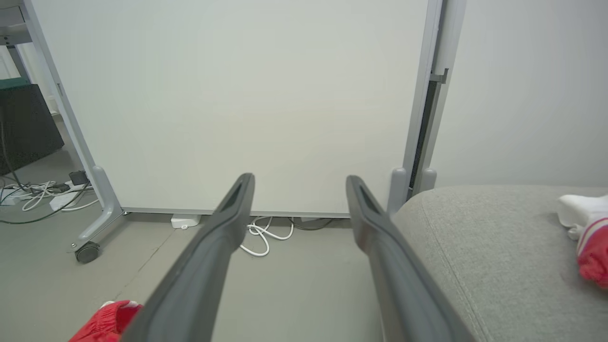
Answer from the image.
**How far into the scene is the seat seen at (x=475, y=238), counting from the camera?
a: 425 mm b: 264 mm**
b

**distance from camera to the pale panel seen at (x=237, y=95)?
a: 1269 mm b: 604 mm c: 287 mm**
b

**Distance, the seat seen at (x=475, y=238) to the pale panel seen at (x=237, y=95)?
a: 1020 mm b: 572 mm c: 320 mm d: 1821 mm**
b

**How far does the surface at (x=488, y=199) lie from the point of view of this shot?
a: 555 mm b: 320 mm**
b

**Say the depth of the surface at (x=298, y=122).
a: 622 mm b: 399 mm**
a

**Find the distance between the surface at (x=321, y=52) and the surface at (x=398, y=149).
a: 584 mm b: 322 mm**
b

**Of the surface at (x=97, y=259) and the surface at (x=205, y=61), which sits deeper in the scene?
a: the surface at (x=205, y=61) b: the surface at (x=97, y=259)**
b

